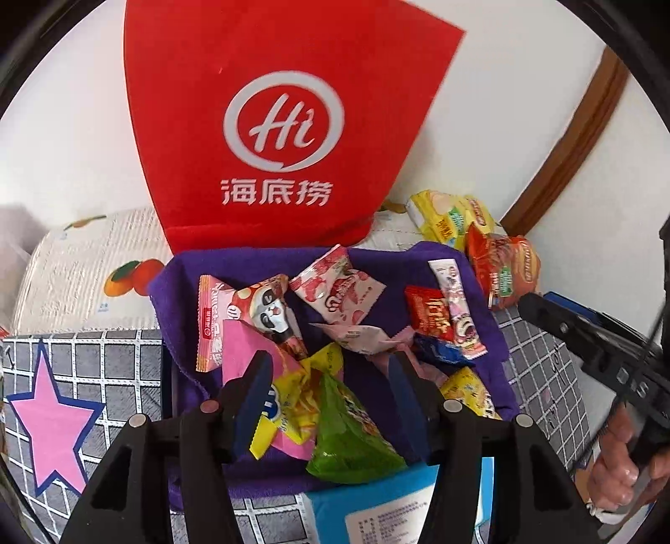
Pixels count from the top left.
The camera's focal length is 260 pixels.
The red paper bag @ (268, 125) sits 14.8cm from the camera.
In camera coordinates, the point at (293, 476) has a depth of 15.8cm.
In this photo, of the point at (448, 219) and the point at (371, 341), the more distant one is the point at (448, 219).
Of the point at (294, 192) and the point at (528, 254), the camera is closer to the point at (294, 192).
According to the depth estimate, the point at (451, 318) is 26.5cm from the camera.
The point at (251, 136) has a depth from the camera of 15.3cm.
